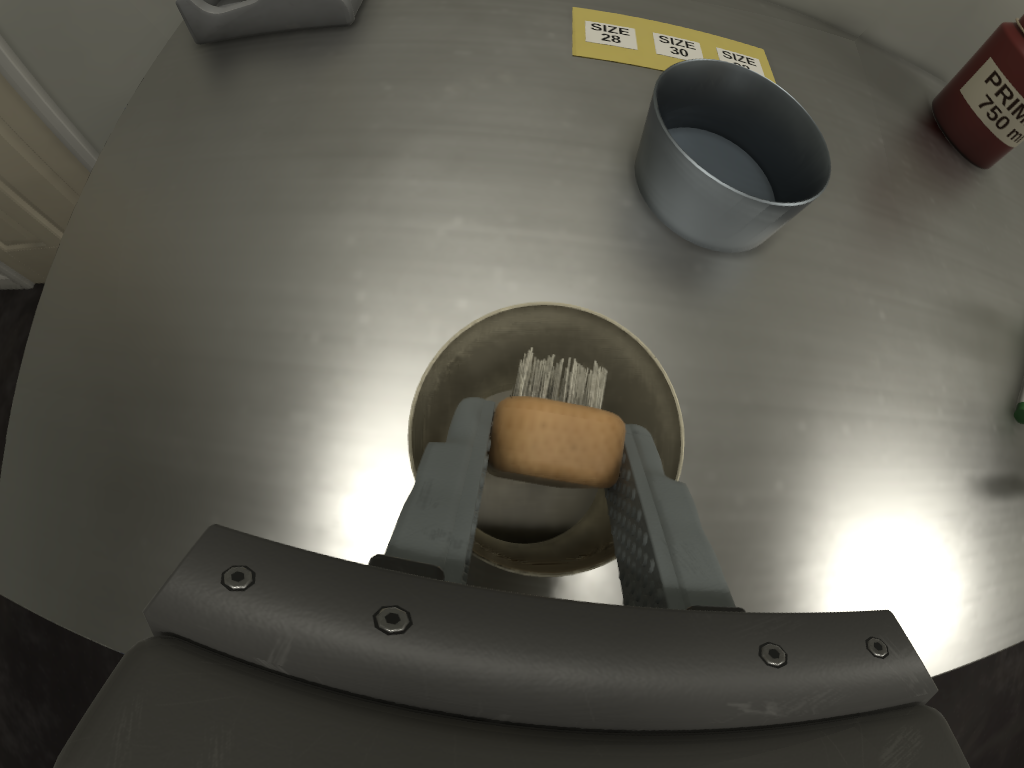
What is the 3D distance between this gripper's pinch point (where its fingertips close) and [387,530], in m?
0.12

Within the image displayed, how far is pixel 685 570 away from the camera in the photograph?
0.09m

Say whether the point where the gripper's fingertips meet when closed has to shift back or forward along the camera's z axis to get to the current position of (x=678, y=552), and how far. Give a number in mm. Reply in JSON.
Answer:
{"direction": "back", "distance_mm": 58}

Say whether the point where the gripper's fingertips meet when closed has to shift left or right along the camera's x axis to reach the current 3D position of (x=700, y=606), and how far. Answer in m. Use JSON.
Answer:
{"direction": "right", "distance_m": 0.021}

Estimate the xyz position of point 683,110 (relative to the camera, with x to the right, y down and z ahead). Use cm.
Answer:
(11.1, -17.7, 28.2)

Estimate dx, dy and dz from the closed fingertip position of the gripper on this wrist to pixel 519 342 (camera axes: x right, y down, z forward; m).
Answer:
(-0.009, -0.032, 0.031)

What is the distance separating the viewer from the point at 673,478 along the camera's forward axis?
14.5 centimetres

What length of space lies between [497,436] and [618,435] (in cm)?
3.1

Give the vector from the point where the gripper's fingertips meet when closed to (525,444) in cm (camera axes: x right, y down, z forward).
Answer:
(-0.8, -0.2, -2.8)

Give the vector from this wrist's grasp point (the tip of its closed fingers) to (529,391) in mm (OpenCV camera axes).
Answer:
(-7, -15, -12)

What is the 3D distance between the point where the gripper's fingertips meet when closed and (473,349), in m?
0.04

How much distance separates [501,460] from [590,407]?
0.03 metres

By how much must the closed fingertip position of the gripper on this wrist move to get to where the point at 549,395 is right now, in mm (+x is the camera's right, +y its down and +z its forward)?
(0, -13, 1)

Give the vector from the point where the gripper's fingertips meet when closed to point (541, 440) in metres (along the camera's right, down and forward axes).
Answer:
(-0.004, -0.003, -0.028)

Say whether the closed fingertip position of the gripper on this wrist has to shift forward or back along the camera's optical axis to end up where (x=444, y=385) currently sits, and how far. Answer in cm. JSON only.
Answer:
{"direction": "forward", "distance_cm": 2.1}

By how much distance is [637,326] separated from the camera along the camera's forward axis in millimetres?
260

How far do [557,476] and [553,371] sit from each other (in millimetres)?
40

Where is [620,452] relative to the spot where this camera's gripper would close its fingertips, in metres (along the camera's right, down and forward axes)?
(0.017, 0.001, -0.022)

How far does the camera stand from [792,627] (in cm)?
6.1

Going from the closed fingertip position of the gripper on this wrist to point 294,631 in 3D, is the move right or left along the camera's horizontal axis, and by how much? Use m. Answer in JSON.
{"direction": "left", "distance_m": 0.037}
